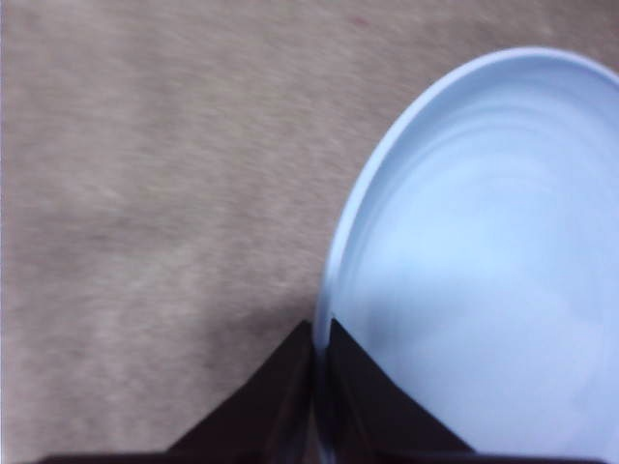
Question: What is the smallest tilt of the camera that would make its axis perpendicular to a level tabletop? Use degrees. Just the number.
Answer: 19

